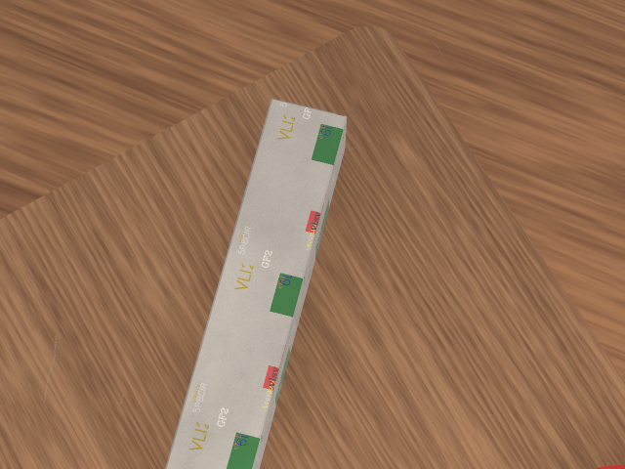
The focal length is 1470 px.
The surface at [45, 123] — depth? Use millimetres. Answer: 781 mm
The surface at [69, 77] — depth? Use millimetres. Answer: 789 mm
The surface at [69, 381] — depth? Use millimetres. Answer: 737 mm
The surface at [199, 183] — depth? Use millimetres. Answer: 770 mm
